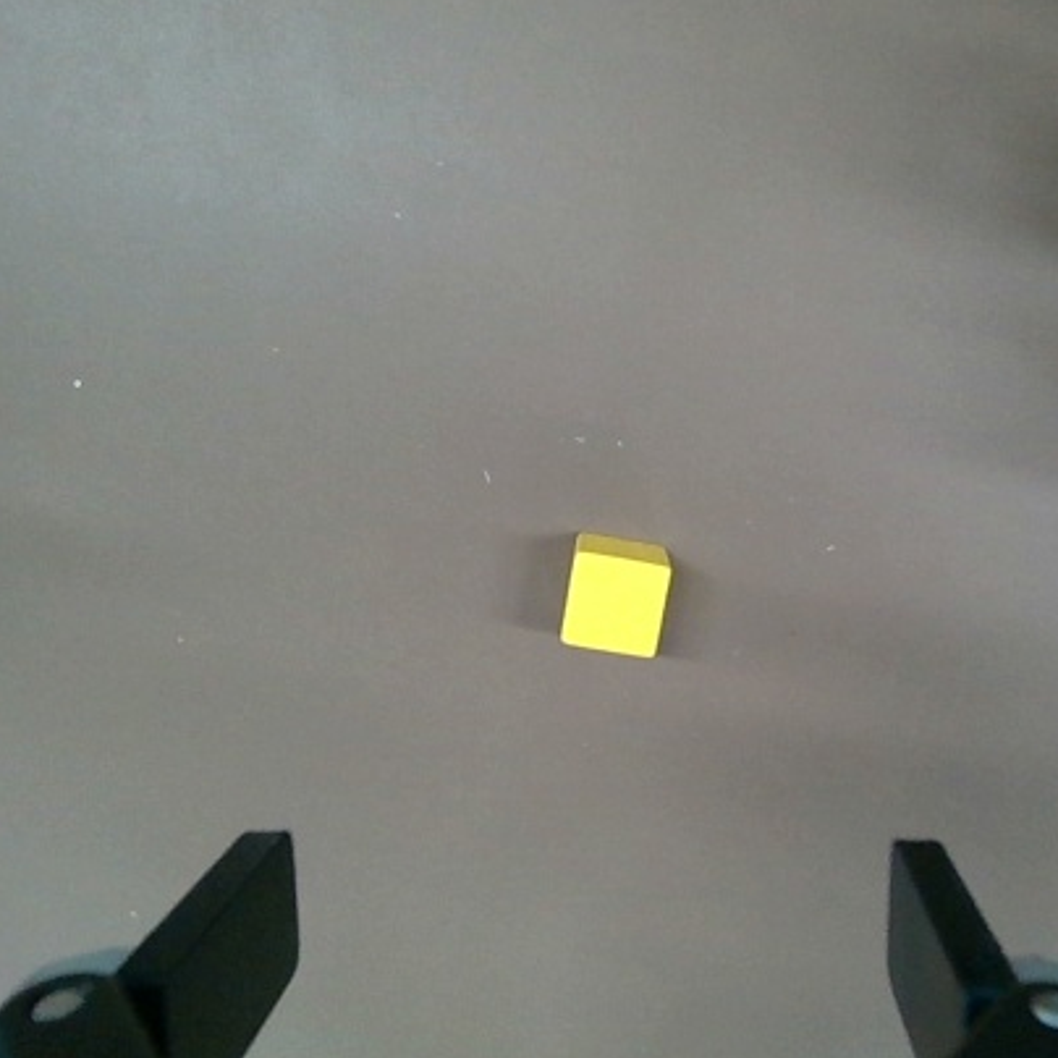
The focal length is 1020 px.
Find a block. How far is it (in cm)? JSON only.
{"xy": [616, 595], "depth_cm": 51.9}
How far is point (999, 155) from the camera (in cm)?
53.7
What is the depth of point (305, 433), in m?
0.54
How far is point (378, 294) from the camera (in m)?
0.53
